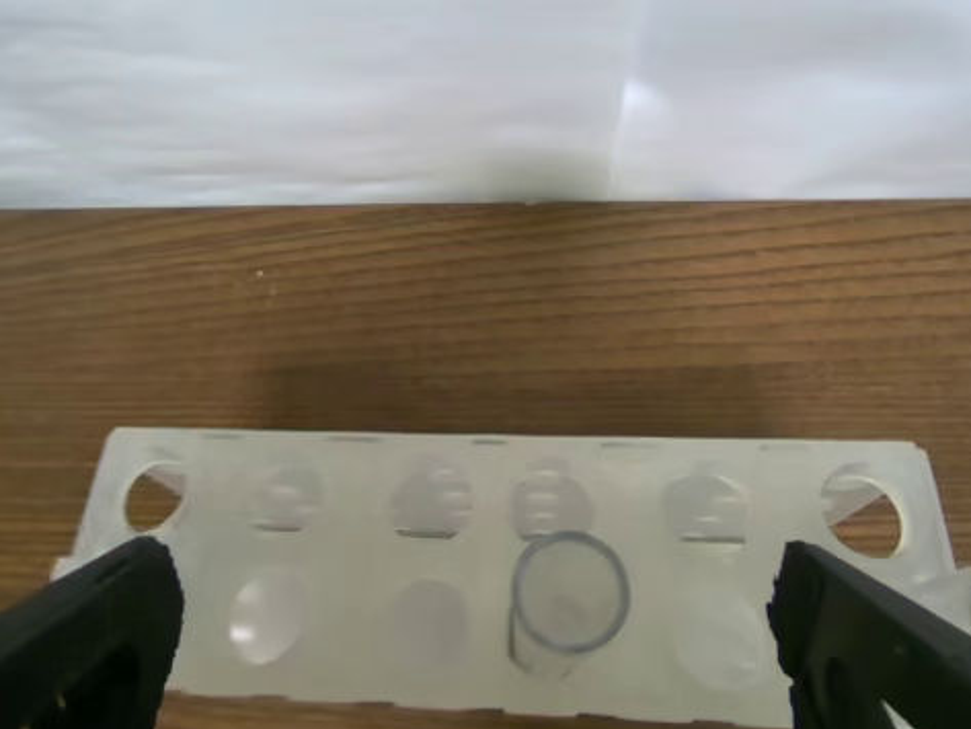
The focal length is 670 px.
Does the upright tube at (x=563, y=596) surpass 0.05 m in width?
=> No.
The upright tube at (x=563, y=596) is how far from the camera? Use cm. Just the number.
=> 13.3
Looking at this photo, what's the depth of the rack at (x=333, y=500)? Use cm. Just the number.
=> 14.3
